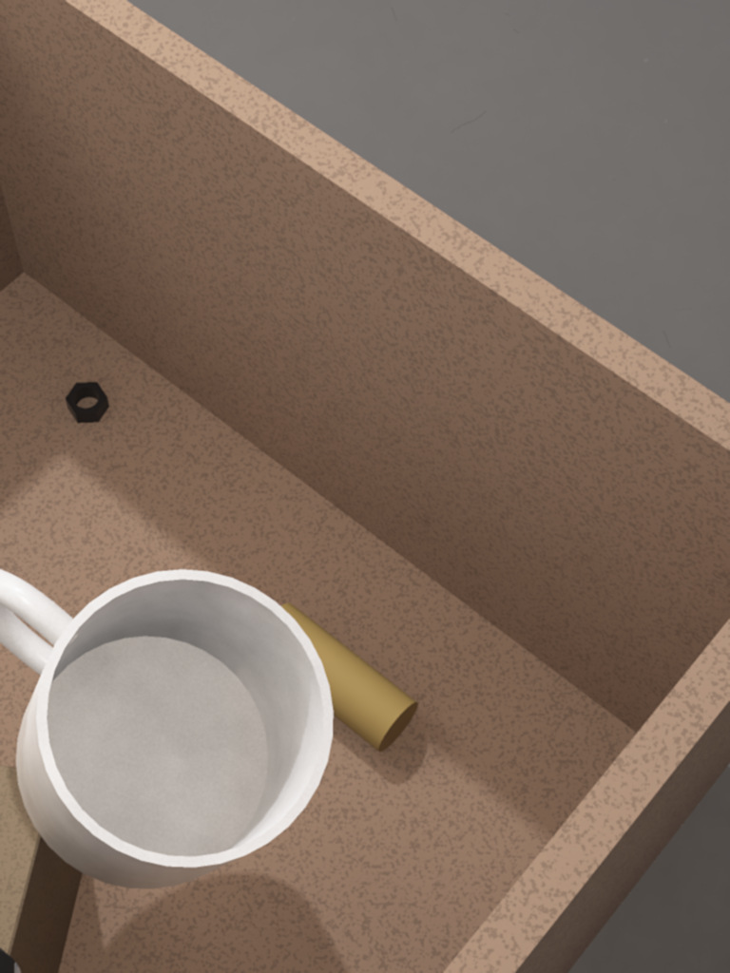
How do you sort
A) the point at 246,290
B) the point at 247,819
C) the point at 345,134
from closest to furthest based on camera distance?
the point at 247,819
the point at 246,290
the point at 345,134

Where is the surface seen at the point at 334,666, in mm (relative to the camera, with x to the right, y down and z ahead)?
(-12, 71, 673)

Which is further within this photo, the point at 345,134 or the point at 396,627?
the point at 345,134

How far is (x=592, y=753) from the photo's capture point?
0.68 meters

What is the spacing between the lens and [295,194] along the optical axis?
569 millimetres

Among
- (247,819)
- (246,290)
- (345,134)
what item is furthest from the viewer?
(345,134)

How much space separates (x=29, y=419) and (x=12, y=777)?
0.22 meters

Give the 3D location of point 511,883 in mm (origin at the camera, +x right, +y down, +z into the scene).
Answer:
(57, 153, 657)

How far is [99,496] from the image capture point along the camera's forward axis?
0.74m

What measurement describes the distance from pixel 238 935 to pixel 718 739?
217mm

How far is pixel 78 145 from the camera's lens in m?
0.66

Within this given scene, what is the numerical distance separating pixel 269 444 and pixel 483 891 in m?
0.21

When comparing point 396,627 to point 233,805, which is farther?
point 396,627

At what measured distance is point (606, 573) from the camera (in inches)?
23.95

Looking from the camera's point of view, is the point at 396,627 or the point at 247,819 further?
the point at 396,627

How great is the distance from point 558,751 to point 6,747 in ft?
0.72

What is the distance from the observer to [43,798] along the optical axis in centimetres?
52.5

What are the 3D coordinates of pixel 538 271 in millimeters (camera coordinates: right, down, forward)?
(82, -101, 802)

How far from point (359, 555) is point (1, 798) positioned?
20.5cm

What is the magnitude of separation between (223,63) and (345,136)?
77mm

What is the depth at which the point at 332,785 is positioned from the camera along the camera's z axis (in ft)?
2.21

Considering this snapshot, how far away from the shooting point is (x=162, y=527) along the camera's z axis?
2.393ft

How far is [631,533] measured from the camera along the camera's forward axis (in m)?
0.58
